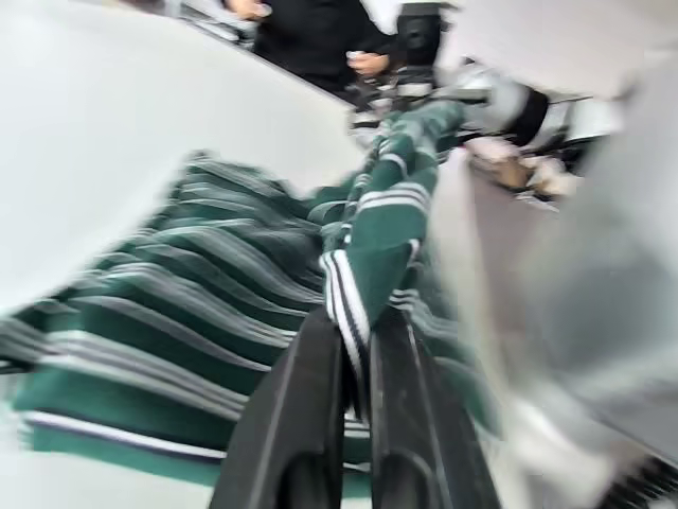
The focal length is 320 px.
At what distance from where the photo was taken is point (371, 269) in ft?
0.252

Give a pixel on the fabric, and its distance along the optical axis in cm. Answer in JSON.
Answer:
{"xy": [361, 264], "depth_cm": 7.7}

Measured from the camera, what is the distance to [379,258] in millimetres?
79

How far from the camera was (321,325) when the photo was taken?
0.070 m

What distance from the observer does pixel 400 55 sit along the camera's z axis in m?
0.345

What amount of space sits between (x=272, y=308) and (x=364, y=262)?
0.396 feet

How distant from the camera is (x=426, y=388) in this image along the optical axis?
0.198 ft

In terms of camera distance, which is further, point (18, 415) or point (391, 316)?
point (18, 415)

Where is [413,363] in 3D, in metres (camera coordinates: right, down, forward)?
(0.013, 0.017, 0.063)

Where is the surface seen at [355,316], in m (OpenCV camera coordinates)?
(0.002, 0.009, 0.072)

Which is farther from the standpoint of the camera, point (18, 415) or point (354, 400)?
point (18, 415)

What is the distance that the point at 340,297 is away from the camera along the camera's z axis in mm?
74

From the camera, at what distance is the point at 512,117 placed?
0.374 metres

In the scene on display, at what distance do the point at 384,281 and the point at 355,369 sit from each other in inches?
0.84

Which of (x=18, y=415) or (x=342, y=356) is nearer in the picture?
(x=342, y=356)

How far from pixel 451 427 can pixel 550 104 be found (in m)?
0.444

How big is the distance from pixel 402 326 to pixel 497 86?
405 millimetres

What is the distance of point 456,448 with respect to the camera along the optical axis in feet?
0.177
